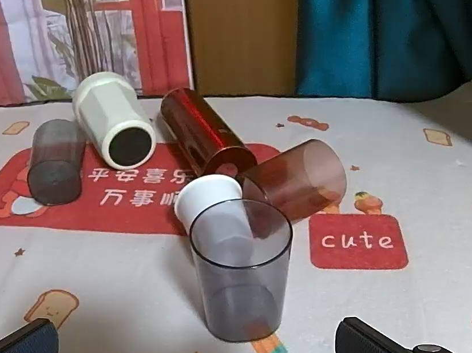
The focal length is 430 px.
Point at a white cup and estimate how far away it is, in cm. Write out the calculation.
Pixel: (110, 116)
Endpoints: (88, 137), (139, 104)
Apparent size = sqrt((139 - 88)^2 + (137 - 104)^2) = 61 px
Physical size ≈ 7.2 cm
Depth = focal length * physical size / apparent size = 430 * 7.2 / 61 = 50.8 cm
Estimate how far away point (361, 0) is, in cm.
50.2
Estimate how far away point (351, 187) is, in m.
0.445
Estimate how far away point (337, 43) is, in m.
0.568
